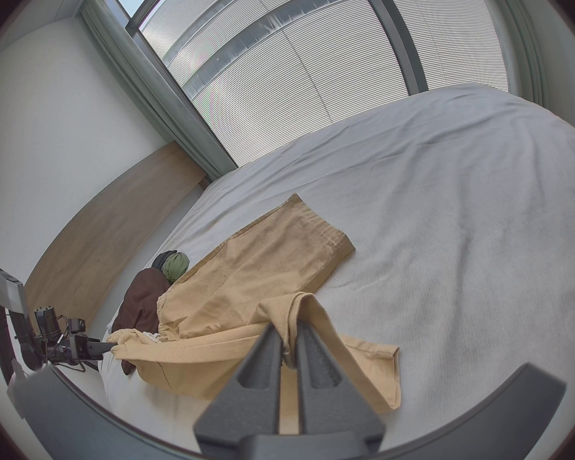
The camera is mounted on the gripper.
<question>Judging by depth only, is the surface at (410, 135) nearer to the viewer than the surface at (206, 301)?</question>
<answer>No</answer>
<question>Judging by depth only, is the surface at (261, 201) nearer to the viewer than the surface at (369, 104)?</question>
<answer>Yes</answer>
<question>Judging by depth only, is the surface at (360, 239) nearer to the viewer than the surface at (207, 87)?</question>
<answer>Yes</answer>
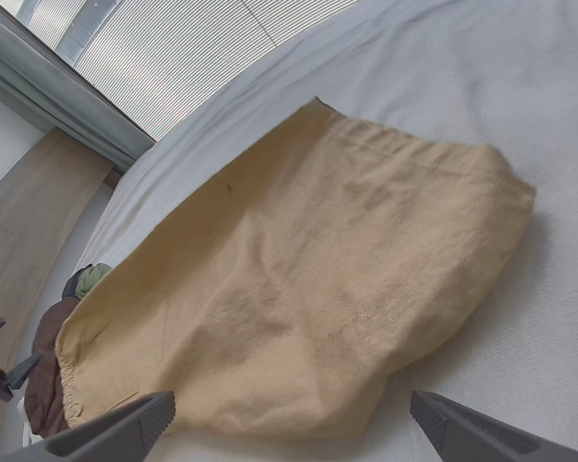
<question>Judging by depth only, is the surface at (133, 114) nearer to the viewer than the surface at (258, 199)?</question>
<answer>No</answer>
<question>Judging by depth only, is the surface at (207, 229) nearer to the viewer than the surface at (184, 132)?</question>
<answer>Yes</answer>
<question>Judging by depth only, is the surface at (356, 350) nearer to the viewer than the surface at (276, 276)?</question>
<answer>Yes</answer>
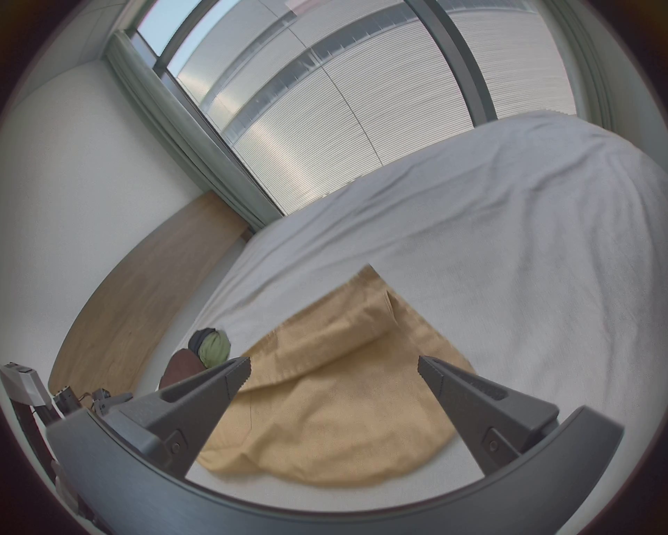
<question>Judging by depth only, is the surface at (276, 198) nearer to the viewer than the surface at (356, 389)?</question>
<answer>No</answer>
<question>Judging by depth only, is the surface at (494, 210) nearer to the viewer than the surface at (185, 242)?</question>
<answer>Yes</answer>
<question>Judging by depth only, is the surface at (418, 170) nearer to the viewer than the surface at (430, 340)?</question>
<answer>No</answer>
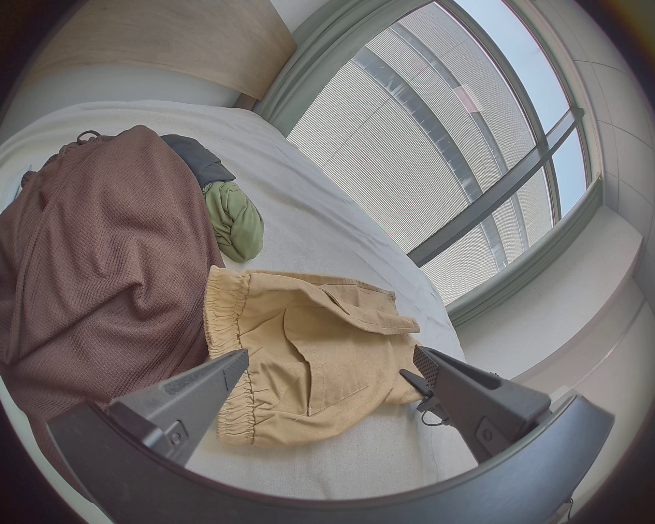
<question>Judging by depth only, is the surface at (391, 202) nearer to the viewer than the surface at (322, 234)?</question>
<answer>No</answer>
<question>Judging by depth only, is the surface at (323, 128) nearer to the viewer than the surface at (389, 280)?</question>
<answer>No</answer>
<question>Judging by depth only, is the surface at (374, 118) nearer to the viewer than the surface at (446, 264)?</question>
<answer>Yes</answer>
